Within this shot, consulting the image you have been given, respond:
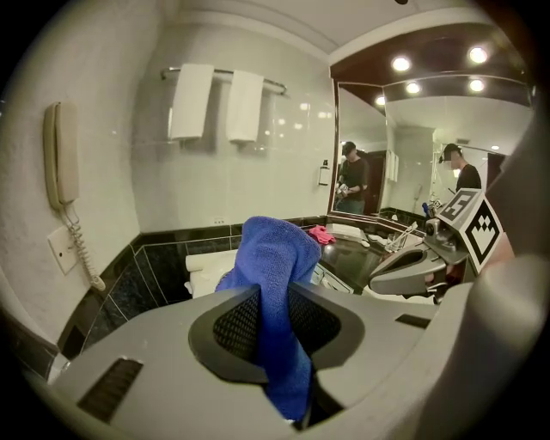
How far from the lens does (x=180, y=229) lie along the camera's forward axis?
558 mm

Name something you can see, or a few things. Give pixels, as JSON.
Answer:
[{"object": "mirror", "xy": [387, 147]}]

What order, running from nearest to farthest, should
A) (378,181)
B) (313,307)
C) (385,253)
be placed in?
(313,307) → (385,253) → (378,181)

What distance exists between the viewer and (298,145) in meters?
0.696

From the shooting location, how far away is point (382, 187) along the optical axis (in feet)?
2.480

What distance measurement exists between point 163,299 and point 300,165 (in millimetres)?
1175

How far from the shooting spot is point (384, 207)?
779 mm

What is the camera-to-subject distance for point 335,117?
74.3 centimetres

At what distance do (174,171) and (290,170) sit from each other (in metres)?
0.596

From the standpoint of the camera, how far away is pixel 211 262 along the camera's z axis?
1.568 ft

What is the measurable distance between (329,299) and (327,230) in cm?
81.5

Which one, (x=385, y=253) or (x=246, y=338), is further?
(x=385, y=253)

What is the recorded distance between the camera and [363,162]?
30.71 inches

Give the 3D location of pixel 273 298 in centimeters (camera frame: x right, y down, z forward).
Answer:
(0.1, 6.3, 9.4)

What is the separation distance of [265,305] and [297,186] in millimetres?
749

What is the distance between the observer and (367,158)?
0.760 m

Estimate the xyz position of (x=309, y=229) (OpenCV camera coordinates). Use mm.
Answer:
(271, 69, 915)

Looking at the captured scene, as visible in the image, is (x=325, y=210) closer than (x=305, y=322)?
No
